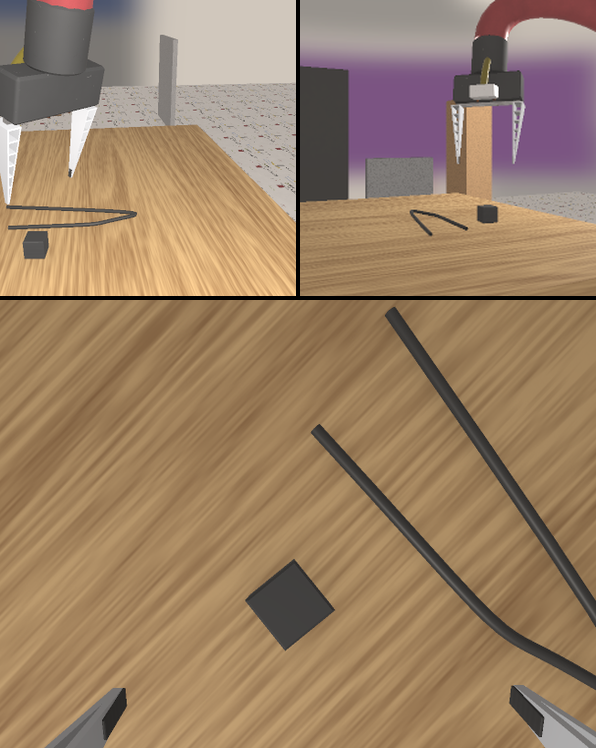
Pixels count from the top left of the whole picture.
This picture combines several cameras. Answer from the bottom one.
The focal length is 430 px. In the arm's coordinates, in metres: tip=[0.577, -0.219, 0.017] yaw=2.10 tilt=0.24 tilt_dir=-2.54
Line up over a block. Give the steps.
Block: at (289, 604)
Spot straight below the gripper: (304, 626)
Gap right in the image ≈ -0.008 m
Gap up in the image ≈ 0.015 m
Image right, in the arm's axes = (cos(yaw), sin(yaw)) = (cos(2.10), sin(2.10)) = (-0.505, 0.863)
Image up, in the arm's axes = (-sin(yaw), cos(yaw)) = (-0.863, -0.505)
Move = gap right × image right + gap up × image up = -0.008 × (-0.505, 0.863) + 0.015 × (-0.863, -0.505) = (-0.009, -0.014) m
Goal = tip + move = (0.577, -0.219) + (-0.009, -0.014) = (0.568, -0.233) m
Length of the move = √((-0.009)² + (-0.014)²) = 0.017 m
Already lined up (within 0.02 m)? 0.017 < 0.02, so yes
